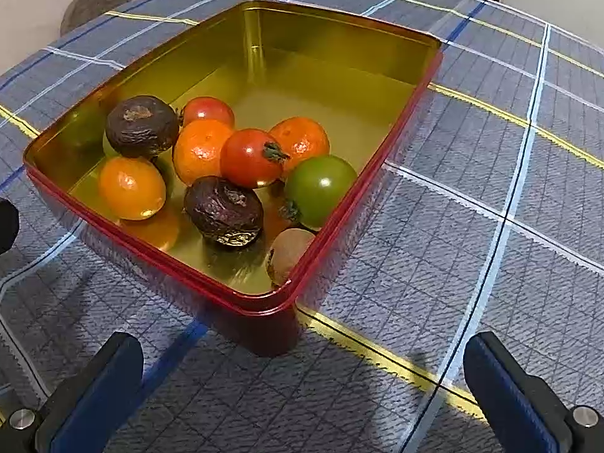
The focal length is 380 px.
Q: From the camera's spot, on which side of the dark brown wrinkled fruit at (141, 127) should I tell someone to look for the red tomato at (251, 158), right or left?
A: right
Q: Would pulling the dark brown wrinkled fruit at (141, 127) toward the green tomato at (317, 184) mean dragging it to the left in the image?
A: no
